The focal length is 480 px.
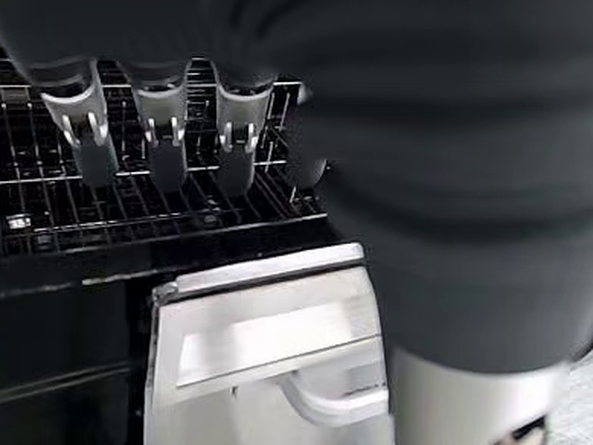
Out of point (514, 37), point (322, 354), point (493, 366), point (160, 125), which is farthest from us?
point (322, 354)

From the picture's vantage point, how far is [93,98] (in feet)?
0.453

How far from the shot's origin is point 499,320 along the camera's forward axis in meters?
0.070

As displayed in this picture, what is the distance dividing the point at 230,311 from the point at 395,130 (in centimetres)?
13.6

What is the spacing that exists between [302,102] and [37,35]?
0.048 metres

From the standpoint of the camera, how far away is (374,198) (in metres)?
0.069

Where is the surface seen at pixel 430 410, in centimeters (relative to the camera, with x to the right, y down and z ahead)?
(2.2, 3.2, 8.1)

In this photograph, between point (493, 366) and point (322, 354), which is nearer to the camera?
point (493, 366)

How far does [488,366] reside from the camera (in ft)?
0.241

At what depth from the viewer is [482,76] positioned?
5.5cm

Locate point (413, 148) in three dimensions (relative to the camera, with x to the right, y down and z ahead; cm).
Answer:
(1.4, -0.9, 6.1)

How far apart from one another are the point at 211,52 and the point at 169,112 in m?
0.076

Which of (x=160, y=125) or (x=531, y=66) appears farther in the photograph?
(x=160, y=125)

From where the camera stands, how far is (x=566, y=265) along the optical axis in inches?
2.56

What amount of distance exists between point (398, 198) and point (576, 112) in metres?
0.021

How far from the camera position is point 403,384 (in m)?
0.084

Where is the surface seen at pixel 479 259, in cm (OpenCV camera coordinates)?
(2.3, 0.5, 6.4)

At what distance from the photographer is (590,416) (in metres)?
0.973

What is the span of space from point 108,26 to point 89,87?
60 millimetres

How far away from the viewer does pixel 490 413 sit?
7.7 centimetres

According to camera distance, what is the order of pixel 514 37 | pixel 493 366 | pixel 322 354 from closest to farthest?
pixel 514 37
pixel 493 366
pixel 322 354

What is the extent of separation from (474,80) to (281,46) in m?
0.026

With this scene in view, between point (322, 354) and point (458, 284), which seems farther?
point (322, 354)
